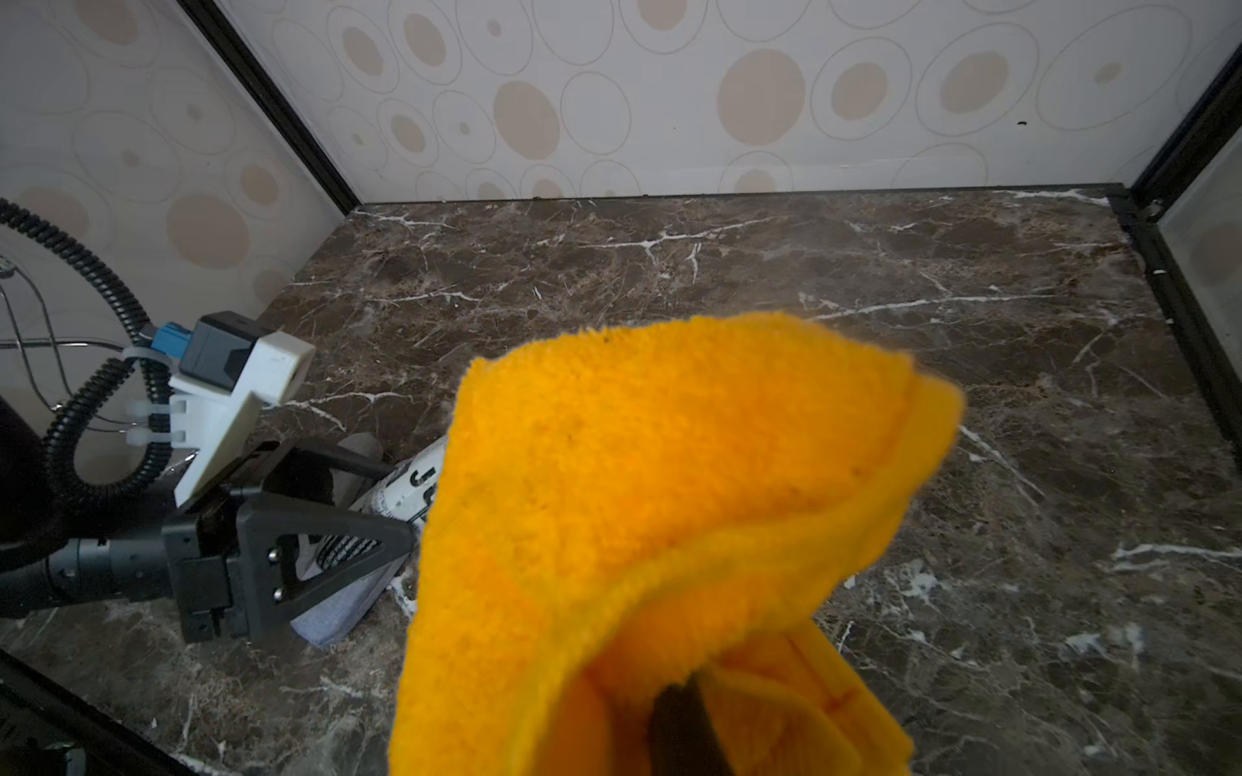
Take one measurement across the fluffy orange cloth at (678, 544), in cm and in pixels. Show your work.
Real size ≈ 9.3 cm
Edge pixels: (424, 544), (887, 544)
Size in pixels = 887 − 424 = 463 px
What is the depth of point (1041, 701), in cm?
27.0
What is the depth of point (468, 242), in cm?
68.1
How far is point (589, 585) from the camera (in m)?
0.071
